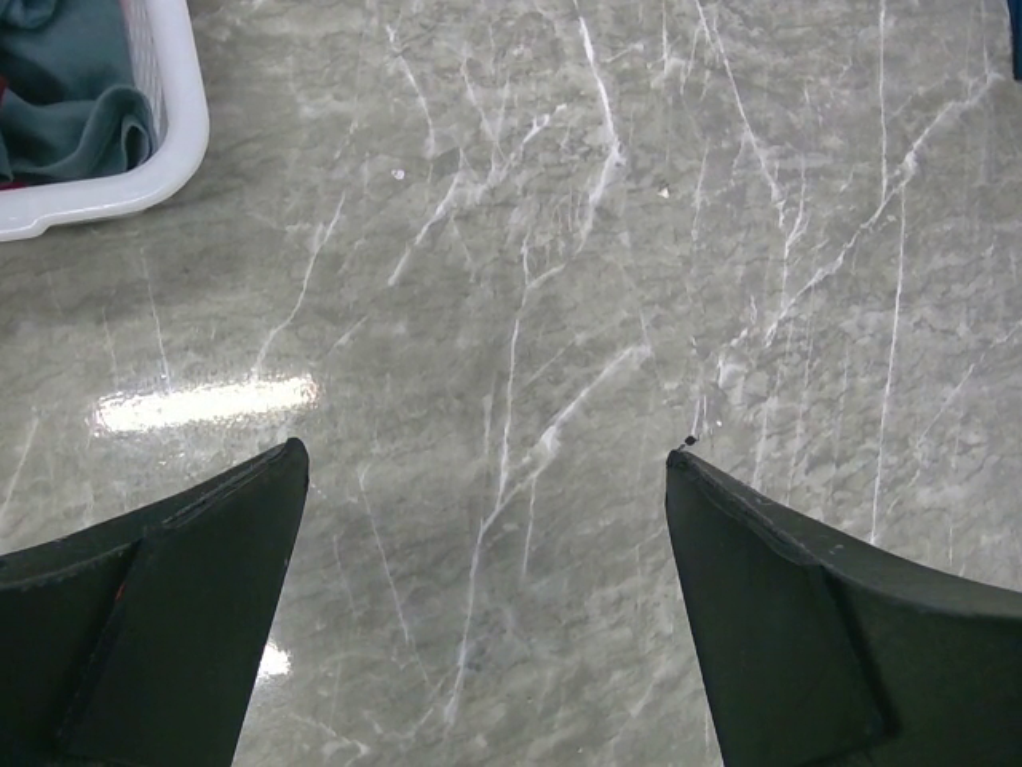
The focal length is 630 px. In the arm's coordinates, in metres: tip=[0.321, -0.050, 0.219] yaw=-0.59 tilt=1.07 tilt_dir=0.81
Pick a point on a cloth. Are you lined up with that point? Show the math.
Cloth: pixel (75, 119)
Going straight down, the gripper lands at: (384, 474)
Error right in the image ≈ -0.147 m
Error up in the image ≈ 0.148 m
Image right, in the arm's axes = (cos(yaw), sin(yaw)) = (cos(-0.59), sin(-0.59)) = (0.831, -0.556)
Image up, in the arm's axes = (-sin(yaw), cos(yaw)) = (0.556, 0.831)
Move = error right * image right + error up * image up = -0.147 * (0.831, -0.556) + 0.148 * (0.556, 0.831) = (-0.040, 0.205) m
New position = tip + move = (0.321, -0.050) + (-0.040, 0.205) = (0.281, 0.155) m
Length of the move = sqrt((-0.040)^2 + 0.205^2) = 0.209 m
Lined up (within 0.02 m)? 0.209 >= 0.02, so no
